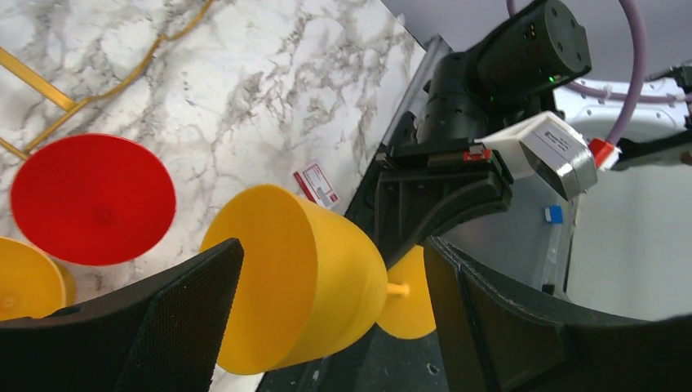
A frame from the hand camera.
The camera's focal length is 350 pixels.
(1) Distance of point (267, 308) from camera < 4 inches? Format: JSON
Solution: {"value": false}
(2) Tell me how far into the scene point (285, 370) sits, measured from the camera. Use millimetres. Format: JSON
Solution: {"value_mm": 430}
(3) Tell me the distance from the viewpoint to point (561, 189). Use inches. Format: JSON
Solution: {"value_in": 9.1}
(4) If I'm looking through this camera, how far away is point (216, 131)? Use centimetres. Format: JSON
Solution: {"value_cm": 43.1}
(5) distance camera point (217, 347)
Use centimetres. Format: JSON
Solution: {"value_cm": 11.9}
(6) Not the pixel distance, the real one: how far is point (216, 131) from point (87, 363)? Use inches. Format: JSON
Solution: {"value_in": 15.9}
